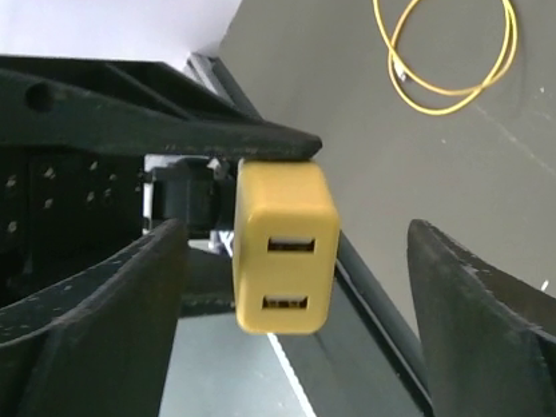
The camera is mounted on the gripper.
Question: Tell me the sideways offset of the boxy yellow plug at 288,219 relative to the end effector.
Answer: left 0.2 centimetres

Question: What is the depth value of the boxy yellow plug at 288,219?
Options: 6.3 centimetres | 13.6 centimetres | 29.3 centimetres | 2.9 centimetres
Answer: 13.6 centimetres

